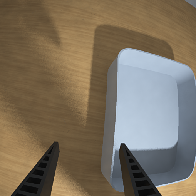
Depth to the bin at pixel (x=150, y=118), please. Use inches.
Depth: 14.4 inches.
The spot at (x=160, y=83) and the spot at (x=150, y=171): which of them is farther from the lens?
The spot at (x=160, y=83) is the more distant one.
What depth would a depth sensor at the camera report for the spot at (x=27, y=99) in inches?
12.3 inches from the camera.
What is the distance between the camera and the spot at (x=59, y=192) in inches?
Somewhere near 11.1 inches.
